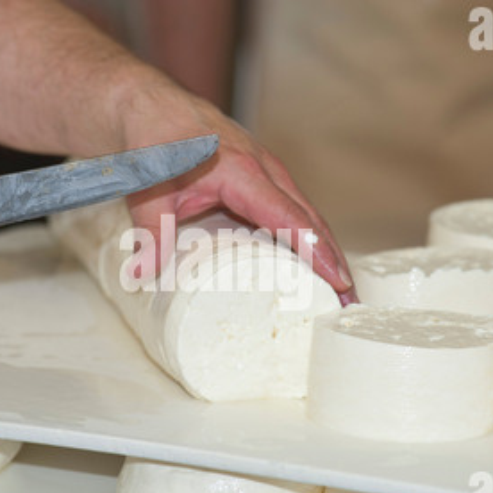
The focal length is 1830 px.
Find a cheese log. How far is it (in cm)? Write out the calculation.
Position in the image: (211, 304)
Endpoints: (54, 218), (308, 354)
Size in pixels = sqrt((308 - 54)^2 + (354 - 218)^2) = 288 px
Real size ≈ 17.0 cm
Depth = focal length * real size / size in pixels = 1830 * 17.0 / 288 = 108.0 cm
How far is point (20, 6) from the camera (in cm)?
130.6
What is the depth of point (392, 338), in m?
1.02
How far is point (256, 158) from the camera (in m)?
1.15
